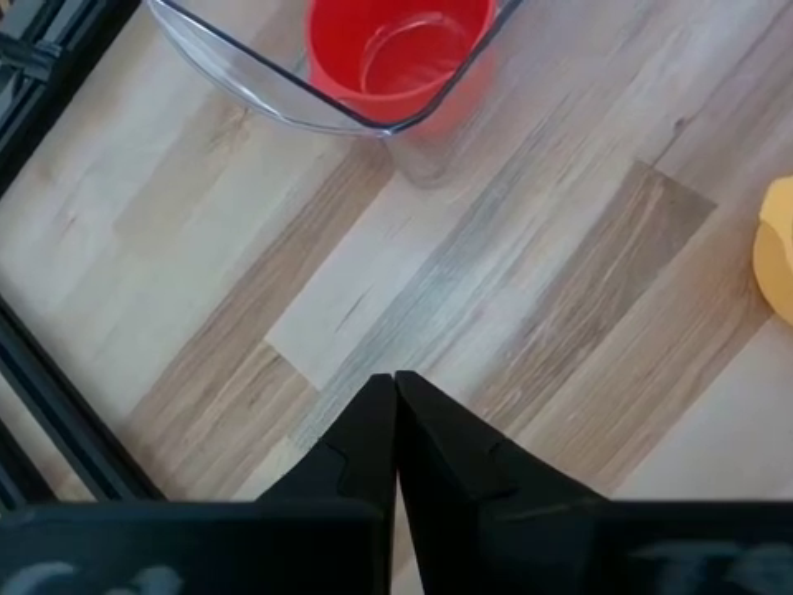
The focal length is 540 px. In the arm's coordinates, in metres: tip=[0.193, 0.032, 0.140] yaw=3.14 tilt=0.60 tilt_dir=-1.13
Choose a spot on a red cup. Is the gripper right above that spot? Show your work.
Red cup: at (390, 47)
Spot straight below the gripper: (458, 400)
Gap right in the image ≈ -0.026 m
Gap up in the image ≈ 0.190 m
Image right, in the arm's axes = (cos(yaw), sin(yaw)) = (cos(3.14), sin(3.14)) = (-1.000, 0.002)
Image up, in the arm's axes = (-sin(yaw), cos(yaw)) = (-0.002, -1.000)
Move = gap right × image right + gap up × image up = -0.026 × (-1.000, 0.002) + 0.190 × (-0.002, -1.000) = (0.026, -0.190) m
Target = tip + move = (0.193, 0.032) + (0.026, -0.190) = (0.219, -0.158) m
Length of the move = √(0.026² + (-0.190)²) = 0.192 m
Lined up (within 0.02 m)? 0.192 ≥ 0.02, so no
